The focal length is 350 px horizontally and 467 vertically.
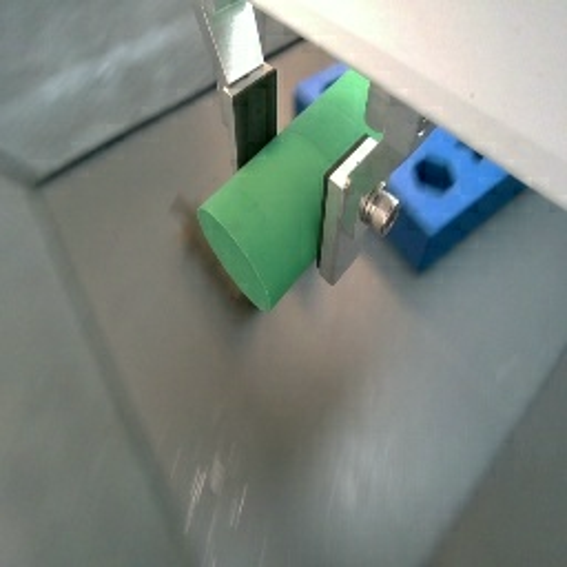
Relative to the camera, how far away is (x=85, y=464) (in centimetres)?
24.2

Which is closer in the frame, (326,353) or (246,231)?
(246,231)

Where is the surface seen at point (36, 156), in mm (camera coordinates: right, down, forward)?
(-306, -121, 435)

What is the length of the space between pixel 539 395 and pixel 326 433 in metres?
0.182

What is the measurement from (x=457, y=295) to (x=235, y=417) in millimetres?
233

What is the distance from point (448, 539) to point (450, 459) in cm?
4.7

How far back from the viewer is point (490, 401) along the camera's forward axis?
29.2cm

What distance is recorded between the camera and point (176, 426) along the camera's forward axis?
0.292m

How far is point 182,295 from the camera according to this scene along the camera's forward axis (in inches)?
13.90

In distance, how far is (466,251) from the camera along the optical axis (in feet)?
1.205

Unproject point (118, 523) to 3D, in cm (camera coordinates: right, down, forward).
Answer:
(-10.6, 12.0, 22.8)

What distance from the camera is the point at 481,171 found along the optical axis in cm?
35.0

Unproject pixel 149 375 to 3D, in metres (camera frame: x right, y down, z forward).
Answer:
(-0.116, 0.063, 0.315)

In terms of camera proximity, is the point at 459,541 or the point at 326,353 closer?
the point at 459,541

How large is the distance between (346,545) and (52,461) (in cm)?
20.9

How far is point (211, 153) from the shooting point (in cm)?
45.5

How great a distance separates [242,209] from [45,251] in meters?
0.341

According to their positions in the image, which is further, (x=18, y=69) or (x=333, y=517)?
(x=18, y=69)

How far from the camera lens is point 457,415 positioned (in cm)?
28.8

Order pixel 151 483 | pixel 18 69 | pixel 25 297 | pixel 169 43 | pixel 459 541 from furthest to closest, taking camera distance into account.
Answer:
1. pixel 169 43
2. pixel 18 69
3. pixel 25 297
4. pixel 151 483
5. pixel 459 541

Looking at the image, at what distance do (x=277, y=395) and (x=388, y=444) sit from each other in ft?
0.315

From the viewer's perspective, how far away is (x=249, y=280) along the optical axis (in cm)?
12.4

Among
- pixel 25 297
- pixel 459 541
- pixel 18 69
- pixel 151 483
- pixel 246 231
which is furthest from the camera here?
pixel 18 69
